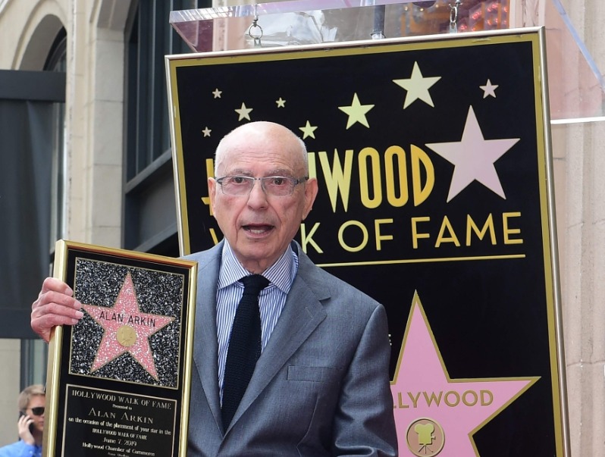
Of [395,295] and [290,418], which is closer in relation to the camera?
[290,418]

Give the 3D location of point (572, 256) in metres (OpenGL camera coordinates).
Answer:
(1.50, -0.16, -6.84)

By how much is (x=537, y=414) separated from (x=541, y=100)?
1310 millimetres

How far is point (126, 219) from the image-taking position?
1569 cm

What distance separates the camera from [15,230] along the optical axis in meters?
15.2

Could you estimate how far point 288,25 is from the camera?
5.49 meters

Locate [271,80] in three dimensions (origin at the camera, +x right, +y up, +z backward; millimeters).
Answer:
(-139, 654, -5441)

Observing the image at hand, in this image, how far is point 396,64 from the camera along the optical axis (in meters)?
5.29

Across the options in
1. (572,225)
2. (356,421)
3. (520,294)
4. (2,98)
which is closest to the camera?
(356,421)

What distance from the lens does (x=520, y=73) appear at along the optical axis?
202 inches

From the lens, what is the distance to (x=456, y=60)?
5230 mm

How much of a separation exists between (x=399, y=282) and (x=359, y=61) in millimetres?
970

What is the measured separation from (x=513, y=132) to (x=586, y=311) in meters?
1.89

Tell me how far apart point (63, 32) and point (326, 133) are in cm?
1557

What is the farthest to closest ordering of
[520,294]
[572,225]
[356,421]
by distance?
1. [572,225]
2. [520,294]
3. [356,421]

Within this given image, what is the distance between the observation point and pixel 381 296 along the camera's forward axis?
5316mm

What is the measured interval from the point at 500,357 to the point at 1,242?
1088cm

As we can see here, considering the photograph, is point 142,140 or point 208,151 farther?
point 142,140

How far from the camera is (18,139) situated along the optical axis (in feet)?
50.7

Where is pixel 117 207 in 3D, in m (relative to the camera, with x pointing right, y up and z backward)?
(-2.40, 0.28, -16.02)

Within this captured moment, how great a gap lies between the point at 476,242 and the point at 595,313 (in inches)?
67.5

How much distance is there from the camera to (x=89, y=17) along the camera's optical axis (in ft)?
54.7
